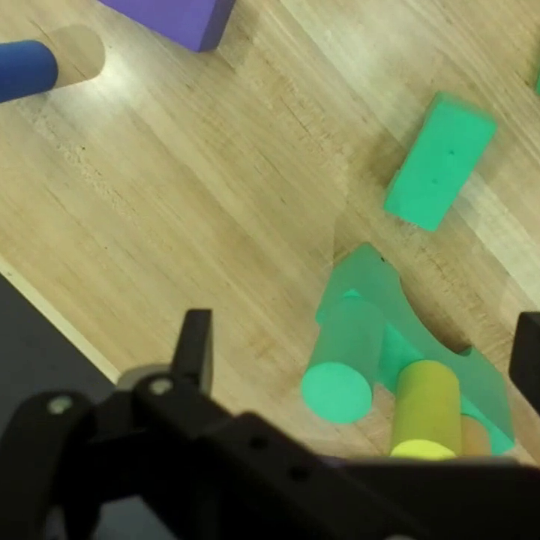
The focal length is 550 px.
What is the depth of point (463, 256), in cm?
39.3
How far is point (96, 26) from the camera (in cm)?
39.6
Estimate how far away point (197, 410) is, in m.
0.10
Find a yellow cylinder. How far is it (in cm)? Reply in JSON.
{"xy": [427, 406], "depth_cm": 31.8}
